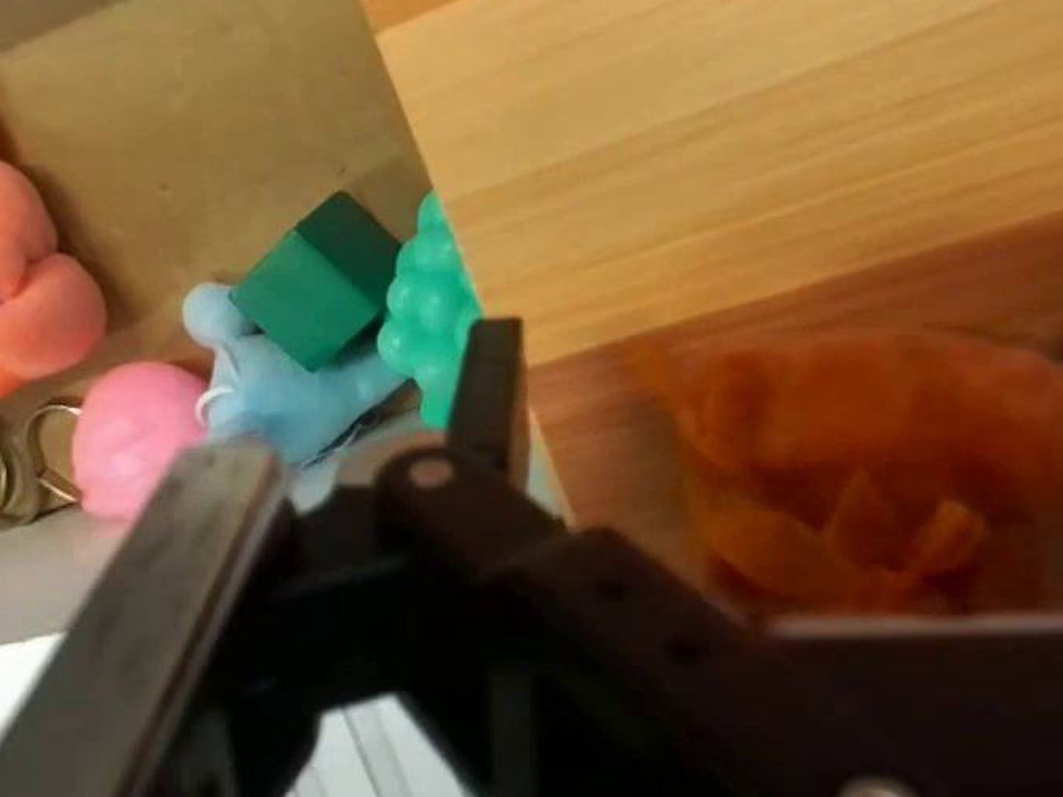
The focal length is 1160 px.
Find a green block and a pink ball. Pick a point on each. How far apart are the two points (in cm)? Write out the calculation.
Green block: at (310, 291), depth: about 27.5 cm
Pink ball: at (134, 431), depth: about 29.6 cm
Offset across the image: about 6.2 cm
Depth offset = 29.6 - 27.5 = 2.1 cm
Distance = sqrt(offset across the image^2 + depth offset^2) = sqrt(6.2^2 + 2.1^2) = 6.5 cm
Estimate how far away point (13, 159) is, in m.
0.322
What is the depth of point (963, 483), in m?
0.148
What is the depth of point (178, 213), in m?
0.312
